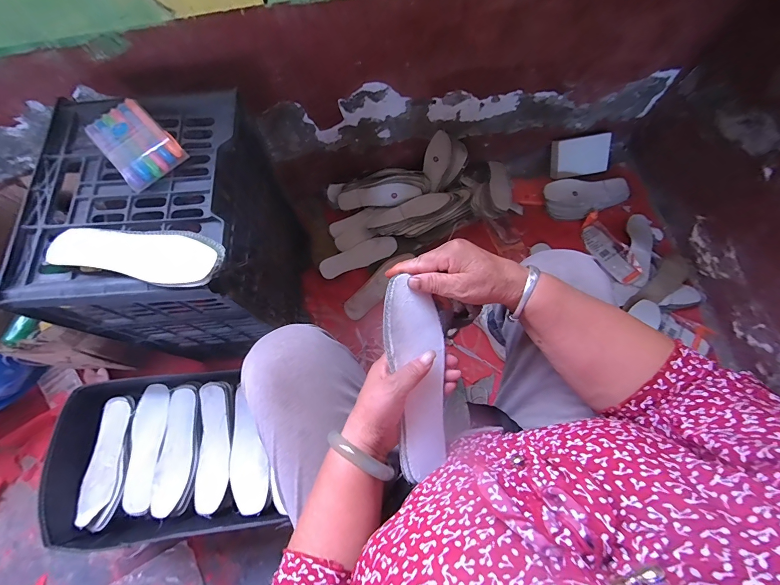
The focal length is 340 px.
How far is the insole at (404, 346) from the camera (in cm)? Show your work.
Opposite edges: (403, 273), (430, 474)
Physical span ≈ 21.8 cm
Span in pixels = √((430 - 403)² + (474 - 273)²) = 203 px
Depth = focal length × physical span / span in pixels = 340 × 21.8 / 203 = 36.5 cm
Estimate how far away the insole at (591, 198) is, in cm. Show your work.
Opposite edges: (544, 198), (629, 197)
Physical span ≈ 23.9 cm
Span in pixels = √((629 - 544)² + (198 - 197)²) = 85 px
Depth = focal length × physical span / span in pixels = 340 × 23.9 / 85 = 95.6 cm
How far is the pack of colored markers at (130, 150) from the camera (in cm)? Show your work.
Opposite edges: (109, 110), (163, 176)
Physical span ≈ 12.1 cm
Span in pixels = √((163 - 109)² + (176 - 110)²) = 85 px
Depth = focal length × physical span / span in pixels = 340 × 12.1 / 85 = 48.4 cm
